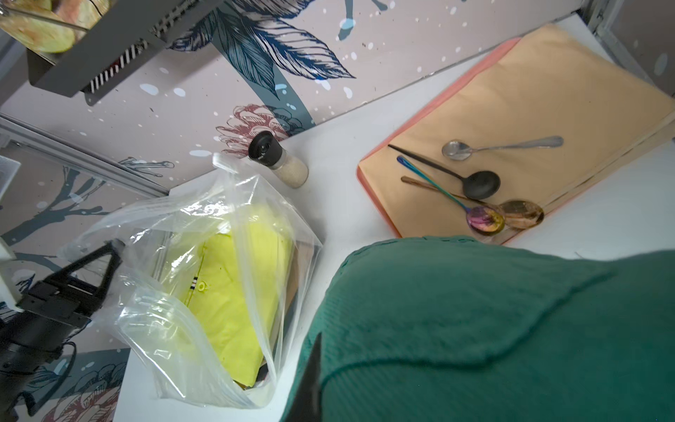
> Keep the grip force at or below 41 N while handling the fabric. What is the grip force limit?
41 N
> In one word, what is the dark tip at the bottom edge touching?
Fabric
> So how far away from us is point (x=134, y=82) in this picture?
20.7 in
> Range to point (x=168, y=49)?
18.7 in
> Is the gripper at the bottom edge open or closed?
Can't tell from this view
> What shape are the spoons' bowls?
The spoons' bowls are rounded ovals.
